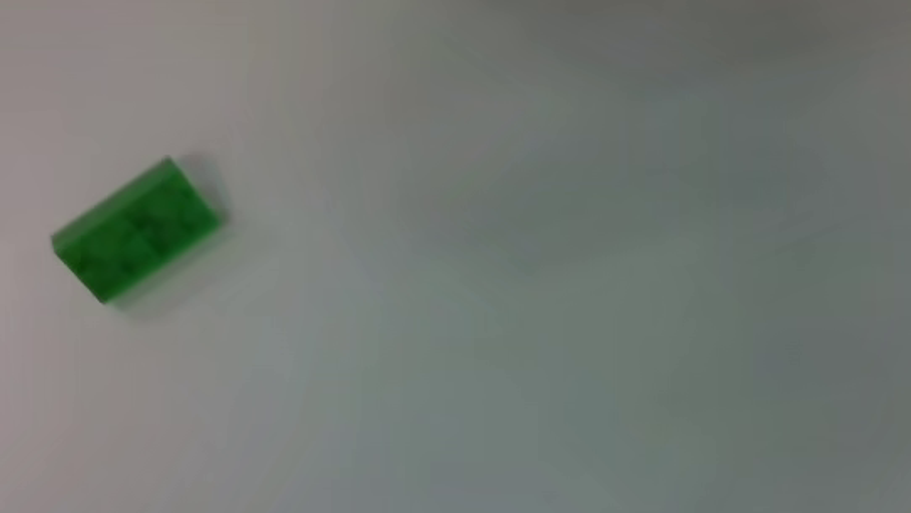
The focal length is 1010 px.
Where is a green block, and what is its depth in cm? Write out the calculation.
Pixel: (158, 216)
Edges: (75, 273), (196, 191)
Size in pixels = sqrt((196 - 75)^2 + (273 - 191)^2) = 146 px
True size ≈ 3.1 cm
Distance = focal length * true size / size in pixels = 1010 * 3.1 / 146 = 21.4 cm
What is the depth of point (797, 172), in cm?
22.7
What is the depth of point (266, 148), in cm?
23.4
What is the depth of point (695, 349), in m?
0.218
